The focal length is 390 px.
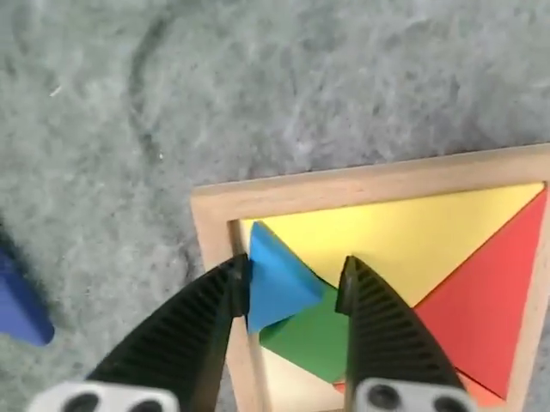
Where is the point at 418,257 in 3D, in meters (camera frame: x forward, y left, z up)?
(0.135, -0.051, -0.019)

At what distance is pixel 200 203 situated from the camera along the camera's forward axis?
12.3cm

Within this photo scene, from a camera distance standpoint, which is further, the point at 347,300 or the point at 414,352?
the point at 347,300

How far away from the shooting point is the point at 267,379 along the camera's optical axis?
0.164 meters

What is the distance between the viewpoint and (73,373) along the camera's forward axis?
15.4 cm

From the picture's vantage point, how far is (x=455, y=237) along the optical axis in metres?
0.132

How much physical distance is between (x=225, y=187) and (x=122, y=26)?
0.054 metres

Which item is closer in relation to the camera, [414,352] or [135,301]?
[414,352]

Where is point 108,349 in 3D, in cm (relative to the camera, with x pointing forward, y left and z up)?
(15.2, 6.2, -5.7)

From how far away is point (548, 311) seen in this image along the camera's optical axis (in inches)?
6.54

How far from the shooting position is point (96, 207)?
0.418 feet

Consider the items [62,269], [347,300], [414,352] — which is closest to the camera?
[414,352]

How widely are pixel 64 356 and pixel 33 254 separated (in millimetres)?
45

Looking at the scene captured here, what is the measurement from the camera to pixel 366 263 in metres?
0.134

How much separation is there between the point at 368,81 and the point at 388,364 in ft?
0.265

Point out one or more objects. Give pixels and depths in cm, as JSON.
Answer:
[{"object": "large red triangle", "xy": [481, 293], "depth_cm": 14.3}, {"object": "square wooden tray", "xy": [344, 184], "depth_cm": 12.4}, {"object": "large yellow triangle", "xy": [404, 233], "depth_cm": 13.1}]

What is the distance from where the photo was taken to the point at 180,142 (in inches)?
4.80

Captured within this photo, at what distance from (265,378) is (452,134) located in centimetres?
12.0
